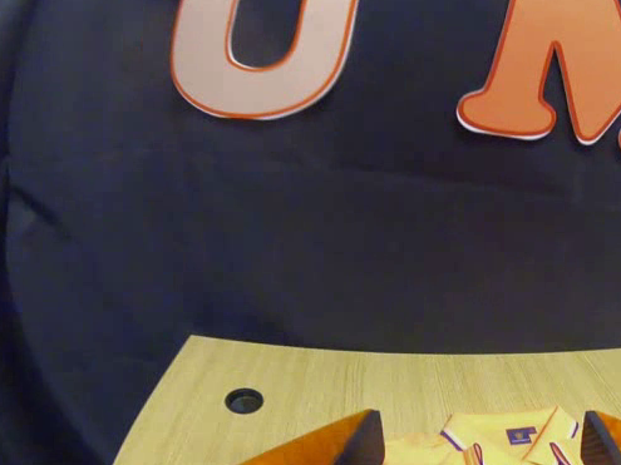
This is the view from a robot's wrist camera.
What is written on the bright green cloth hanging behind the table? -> The cloth is dark navy or black, not green.
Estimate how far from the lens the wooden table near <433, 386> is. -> 54.1 cm.
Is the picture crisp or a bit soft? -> A bit soft and grainy.
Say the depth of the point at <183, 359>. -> The depth is 62.8 cm.
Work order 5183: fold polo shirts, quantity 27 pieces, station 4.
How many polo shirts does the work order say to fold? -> 27 pieces
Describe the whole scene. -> A light wood-grain tabletop with a round black hole or grommet sits in front of a dark cloth backdrop. Large orange and pale cut-out letters are fixed to the backdrop, partly cut off by the top of the photo. At the bottom, a yellow garment with a collar and a dark label lies between two orange and black gripper fingers.
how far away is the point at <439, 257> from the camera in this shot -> That's 51.7 cm.
